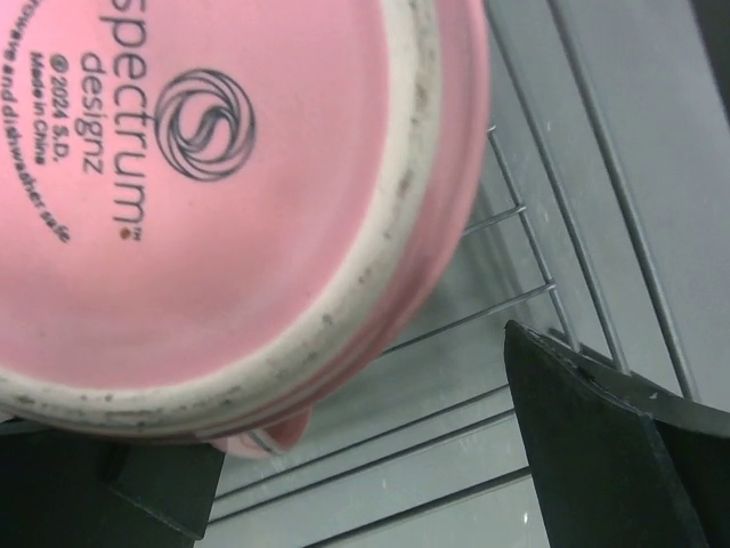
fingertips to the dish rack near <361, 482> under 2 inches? Nope.
